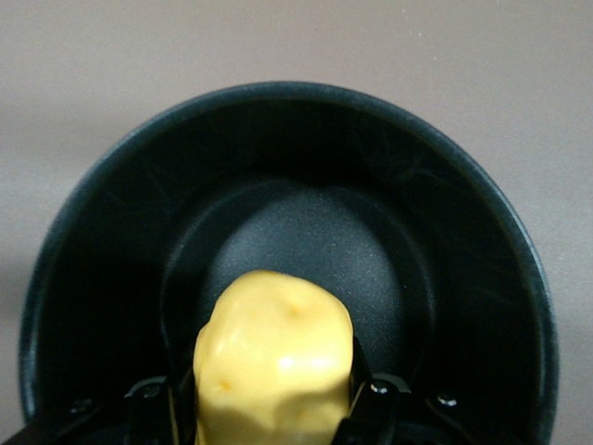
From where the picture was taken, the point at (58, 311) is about 5.0 in away.
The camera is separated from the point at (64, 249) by 4.9 in.
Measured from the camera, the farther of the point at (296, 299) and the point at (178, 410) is the point at (296, 299).
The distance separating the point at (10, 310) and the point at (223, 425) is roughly 6.6 in.
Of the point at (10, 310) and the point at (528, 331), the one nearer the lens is the point at (528, 331).
